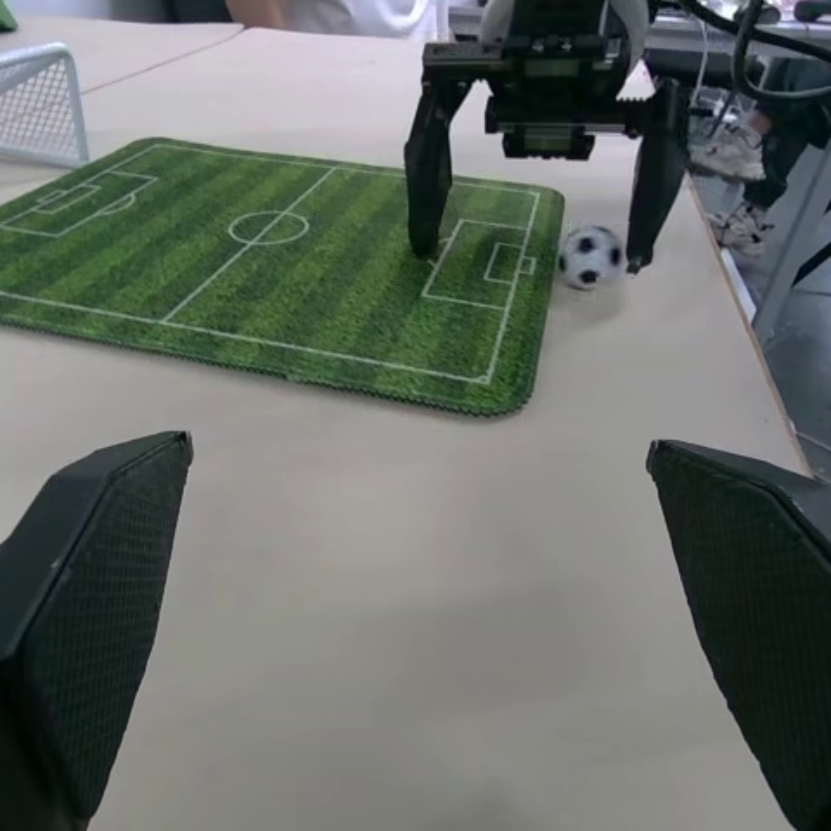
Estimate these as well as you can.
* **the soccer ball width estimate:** 2.2cm
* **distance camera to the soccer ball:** 24.7cm
